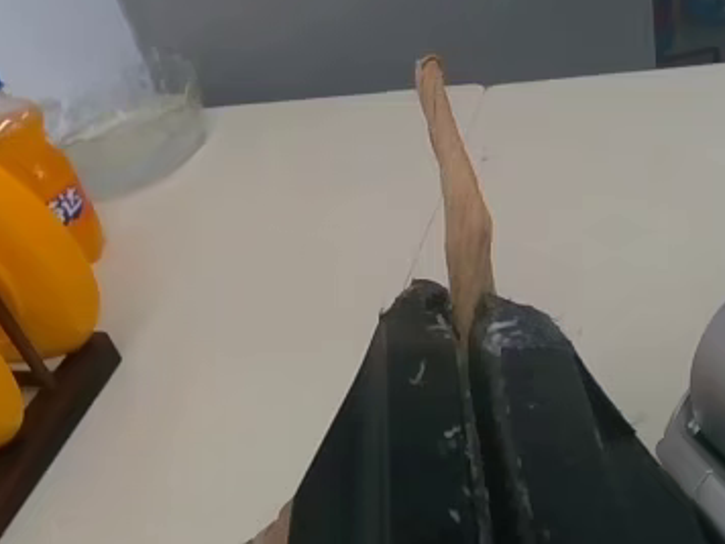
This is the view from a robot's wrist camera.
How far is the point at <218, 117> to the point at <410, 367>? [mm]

~707 millimetres.

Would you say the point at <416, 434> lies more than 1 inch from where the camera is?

Yes.

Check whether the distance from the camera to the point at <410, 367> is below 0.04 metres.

No.

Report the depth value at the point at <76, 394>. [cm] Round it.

~45 centimetres.

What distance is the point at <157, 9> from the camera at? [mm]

~805 millimetres.

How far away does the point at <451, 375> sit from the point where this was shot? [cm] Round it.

~7 centimetres.

